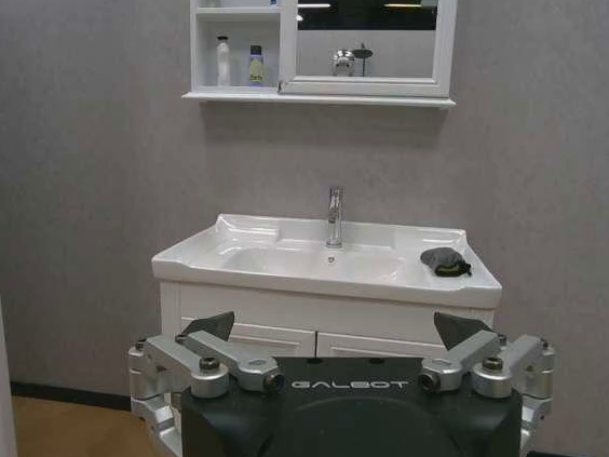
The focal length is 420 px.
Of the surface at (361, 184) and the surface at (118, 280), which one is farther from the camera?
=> surface at (118, 280)
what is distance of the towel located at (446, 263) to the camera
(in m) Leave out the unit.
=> 1.06
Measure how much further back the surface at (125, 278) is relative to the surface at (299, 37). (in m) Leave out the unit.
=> 0.36
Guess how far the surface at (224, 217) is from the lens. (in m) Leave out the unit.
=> 1.42
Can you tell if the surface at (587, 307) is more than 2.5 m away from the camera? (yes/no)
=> no
